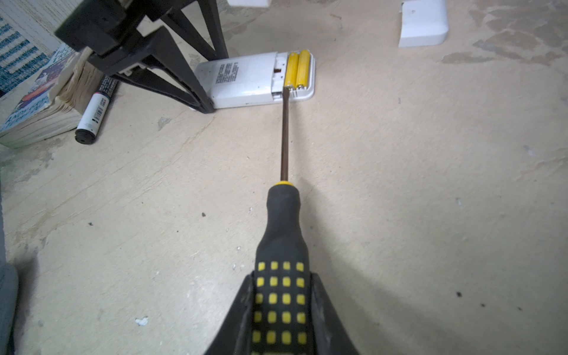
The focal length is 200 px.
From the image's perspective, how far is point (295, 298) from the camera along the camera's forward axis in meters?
0.072

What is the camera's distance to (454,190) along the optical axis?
11.9 centimetres

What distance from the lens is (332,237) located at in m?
0.123

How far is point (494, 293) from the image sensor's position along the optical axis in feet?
0.312

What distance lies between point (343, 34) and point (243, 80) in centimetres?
11.7

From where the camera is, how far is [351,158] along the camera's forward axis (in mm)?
144

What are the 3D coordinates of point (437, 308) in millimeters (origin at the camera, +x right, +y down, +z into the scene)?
(76, 61, 97)

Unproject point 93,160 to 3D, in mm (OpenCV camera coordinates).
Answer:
(-199, -15, 213)

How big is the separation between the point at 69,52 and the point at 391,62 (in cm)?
44.9

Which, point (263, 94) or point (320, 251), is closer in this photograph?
point (320, 251)

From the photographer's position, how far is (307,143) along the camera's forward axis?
158 millimetres

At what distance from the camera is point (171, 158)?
18.7 cm

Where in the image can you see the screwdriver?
(284, 230)

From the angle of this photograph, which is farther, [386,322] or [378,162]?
[378,162]

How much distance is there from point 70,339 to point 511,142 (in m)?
0.309

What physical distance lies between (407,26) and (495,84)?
0.266ft

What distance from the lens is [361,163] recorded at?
14.1 cm
